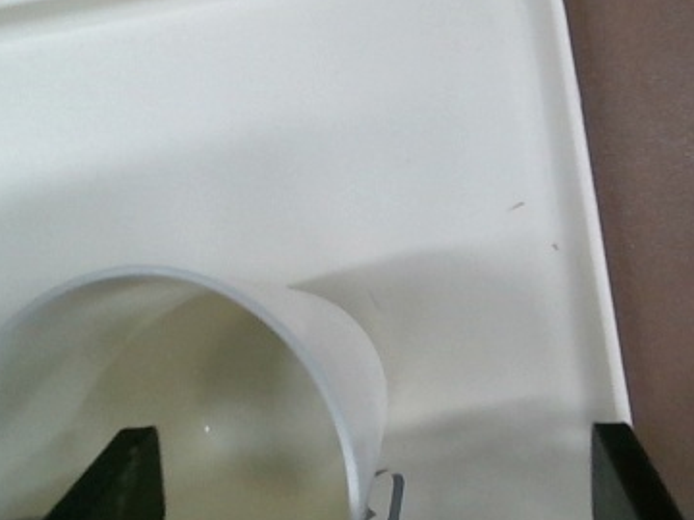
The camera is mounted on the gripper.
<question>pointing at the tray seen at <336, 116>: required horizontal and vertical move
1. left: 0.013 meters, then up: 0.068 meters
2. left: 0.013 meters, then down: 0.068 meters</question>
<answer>1</answer>
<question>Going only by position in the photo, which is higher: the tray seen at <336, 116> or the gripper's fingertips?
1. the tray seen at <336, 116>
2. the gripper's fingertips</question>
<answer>1</answer>
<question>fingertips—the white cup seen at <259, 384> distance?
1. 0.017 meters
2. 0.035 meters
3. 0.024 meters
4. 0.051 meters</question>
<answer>4</answer>
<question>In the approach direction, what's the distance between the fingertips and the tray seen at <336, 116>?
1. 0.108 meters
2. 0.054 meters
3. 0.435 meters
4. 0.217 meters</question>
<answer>2</answer>
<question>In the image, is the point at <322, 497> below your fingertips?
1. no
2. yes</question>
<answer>2</answer>
